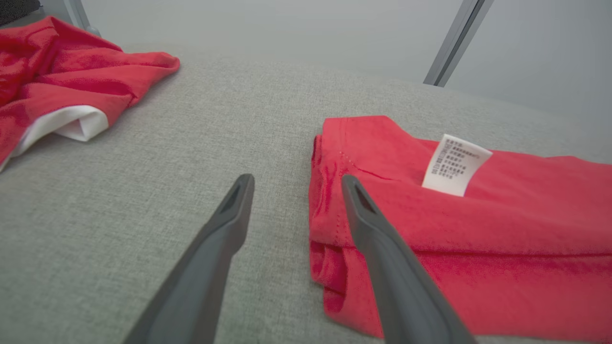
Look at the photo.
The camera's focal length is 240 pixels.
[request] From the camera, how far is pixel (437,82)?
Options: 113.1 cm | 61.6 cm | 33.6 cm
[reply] 61.6 cm
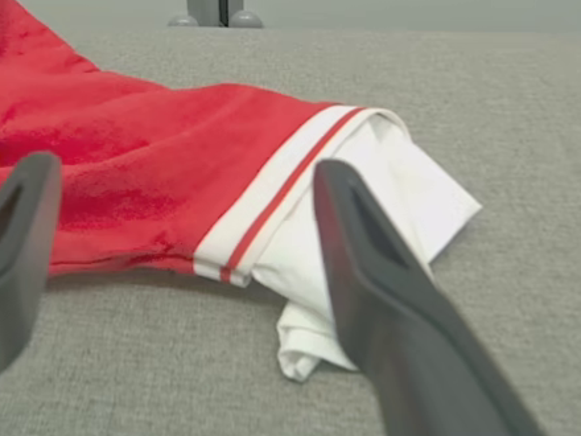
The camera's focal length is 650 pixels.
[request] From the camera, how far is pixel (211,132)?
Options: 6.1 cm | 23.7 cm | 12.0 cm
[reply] 23.7 cm
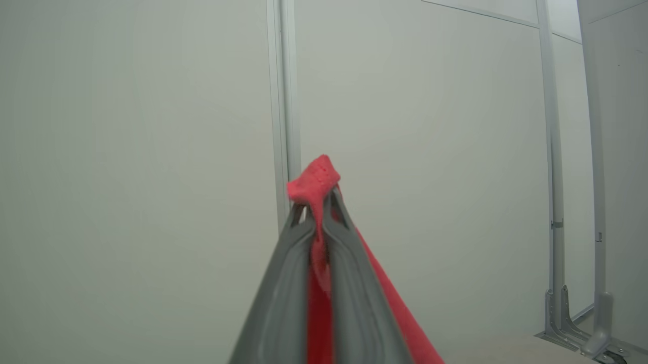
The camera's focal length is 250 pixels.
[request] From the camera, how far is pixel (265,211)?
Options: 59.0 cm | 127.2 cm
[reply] 59.0 cm
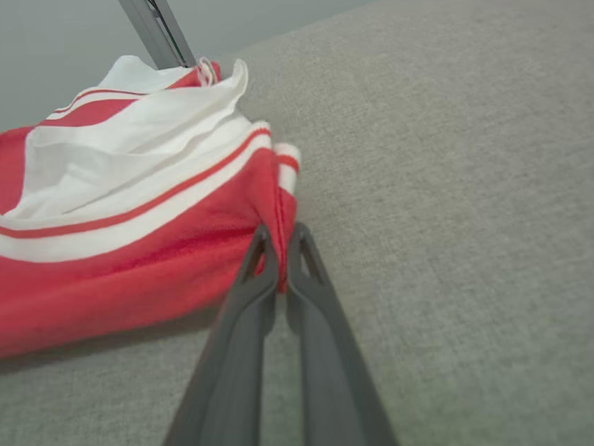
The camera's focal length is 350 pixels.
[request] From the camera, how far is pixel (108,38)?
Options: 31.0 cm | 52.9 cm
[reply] 52.9 cm
